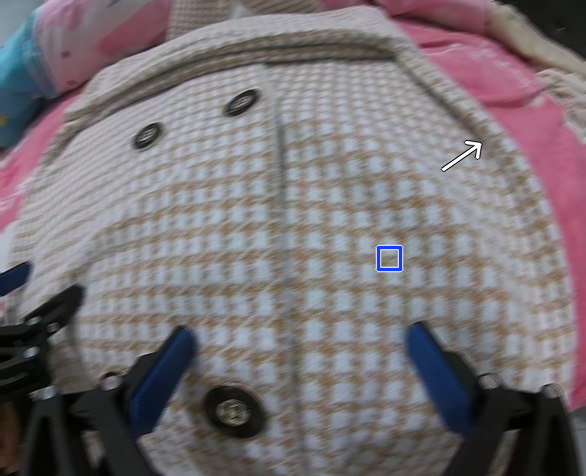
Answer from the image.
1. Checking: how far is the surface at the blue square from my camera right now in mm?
108
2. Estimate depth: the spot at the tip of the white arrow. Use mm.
142
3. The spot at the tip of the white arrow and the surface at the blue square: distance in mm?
122
